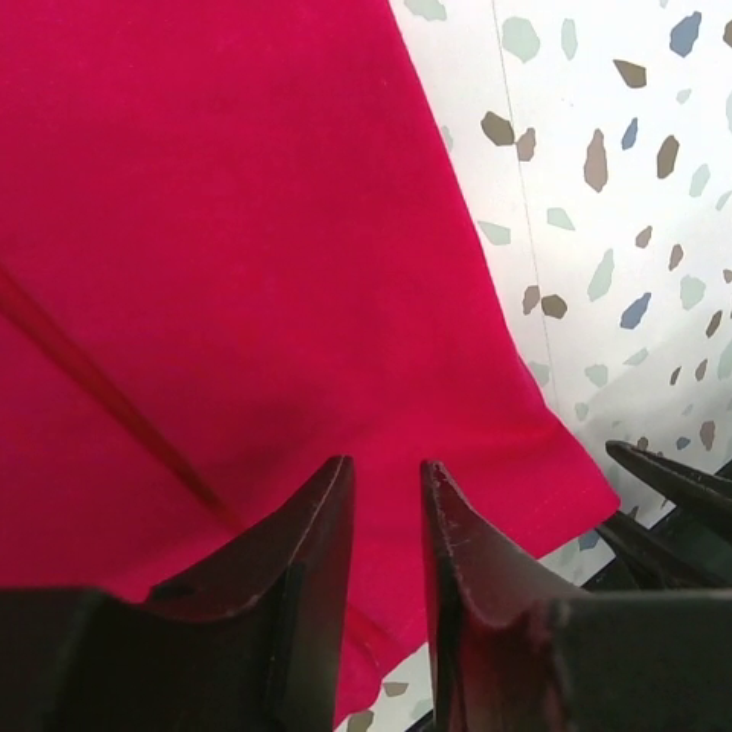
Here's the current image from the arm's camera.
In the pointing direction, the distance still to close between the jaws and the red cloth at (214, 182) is 4.3 cm.
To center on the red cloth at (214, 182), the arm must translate left.
